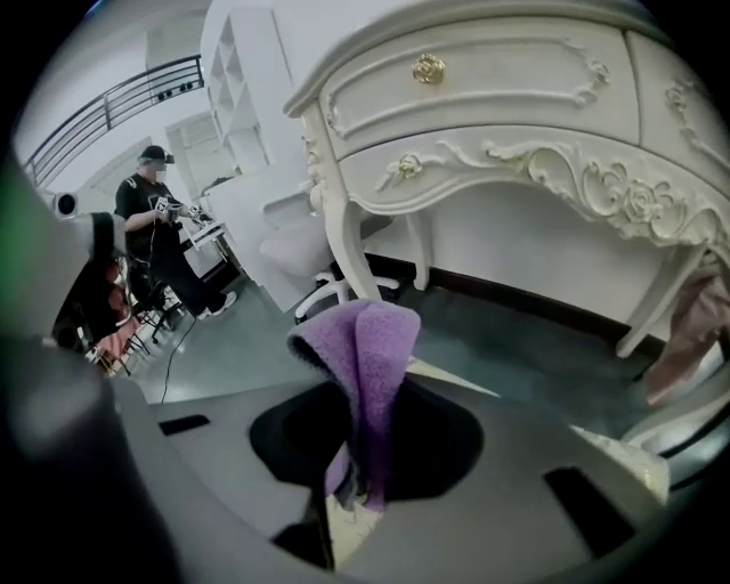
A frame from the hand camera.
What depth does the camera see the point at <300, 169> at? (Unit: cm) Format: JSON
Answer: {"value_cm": 77.1}
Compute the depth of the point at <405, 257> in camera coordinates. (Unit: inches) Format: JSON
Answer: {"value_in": 34.5}
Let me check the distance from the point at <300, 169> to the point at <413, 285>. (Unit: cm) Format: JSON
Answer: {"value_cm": 86.8}
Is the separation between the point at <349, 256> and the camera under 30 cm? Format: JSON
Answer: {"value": false}
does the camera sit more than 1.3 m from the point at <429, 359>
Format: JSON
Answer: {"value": false}
